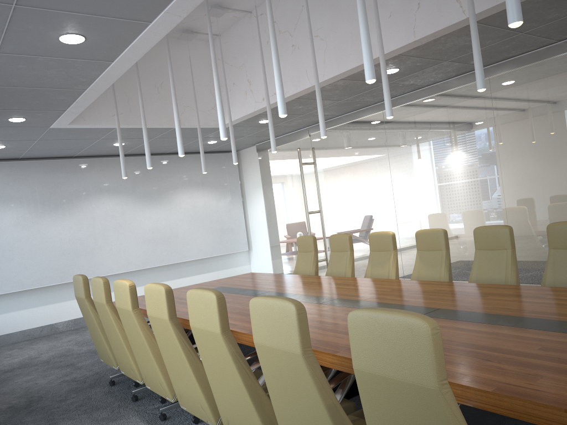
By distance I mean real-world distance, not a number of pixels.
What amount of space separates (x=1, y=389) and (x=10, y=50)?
453 centimetres

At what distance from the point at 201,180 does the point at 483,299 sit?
8546 mm

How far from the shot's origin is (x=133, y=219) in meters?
10.7

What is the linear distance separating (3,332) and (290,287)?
640 cm

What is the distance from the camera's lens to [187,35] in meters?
7.99

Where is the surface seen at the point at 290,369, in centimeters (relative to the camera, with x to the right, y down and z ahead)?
(4, 80, 251)

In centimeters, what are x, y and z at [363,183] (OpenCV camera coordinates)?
(148, -54, 911)

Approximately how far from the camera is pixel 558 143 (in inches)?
248

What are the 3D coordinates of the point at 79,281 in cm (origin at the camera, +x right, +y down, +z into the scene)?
(-236, 80, 568)

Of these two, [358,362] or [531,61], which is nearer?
[358,362]

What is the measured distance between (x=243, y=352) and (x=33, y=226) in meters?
5.40

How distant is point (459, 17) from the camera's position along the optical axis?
4864 mm

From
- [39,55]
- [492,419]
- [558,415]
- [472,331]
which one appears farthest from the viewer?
[39,55]

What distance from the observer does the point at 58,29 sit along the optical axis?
390 centimetres

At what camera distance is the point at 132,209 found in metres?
10.7

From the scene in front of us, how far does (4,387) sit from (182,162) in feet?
20.4

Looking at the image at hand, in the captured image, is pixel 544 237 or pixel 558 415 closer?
pixel 558 415

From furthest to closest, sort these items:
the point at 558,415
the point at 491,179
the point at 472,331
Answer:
1. the point at 491,179
2. the point at 472,331
3. the point at 558,415

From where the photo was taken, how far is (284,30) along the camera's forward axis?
7.07 metres

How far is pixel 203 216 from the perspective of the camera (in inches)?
460

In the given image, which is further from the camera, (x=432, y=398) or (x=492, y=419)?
(x=492, y=419)

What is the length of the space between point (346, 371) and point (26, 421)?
3904 millimetres

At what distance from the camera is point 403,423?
6.42 ft
